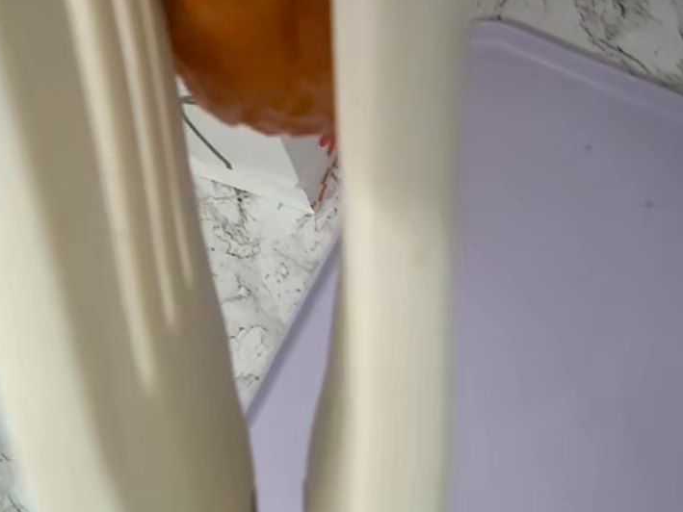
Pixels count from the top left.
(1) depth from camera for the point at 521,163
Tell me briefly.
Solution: Approximately 400 mm.
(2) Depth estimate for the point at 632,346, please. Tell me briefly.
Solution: 371 mm, roughly.
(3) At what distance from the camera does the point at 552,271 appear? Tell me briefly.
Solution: It's 384 mm away.
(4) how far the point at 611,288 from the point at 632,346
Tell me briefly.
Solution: It comes to 32 mm.
